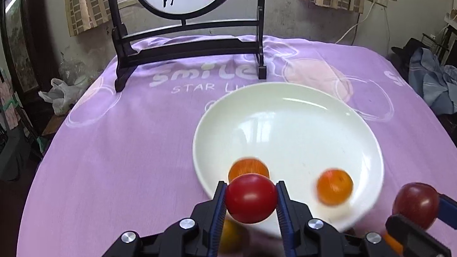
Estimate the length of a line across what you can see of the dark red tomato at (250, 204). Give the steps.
True size ≈ 2.9 cm
Opposite edges: (250, 173), (250, 223)
Apparent size = 223 − 173 = 50 px
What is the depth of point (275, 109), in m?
0.316
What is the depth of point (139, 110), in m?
0.320
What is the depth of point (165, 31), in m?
0.364
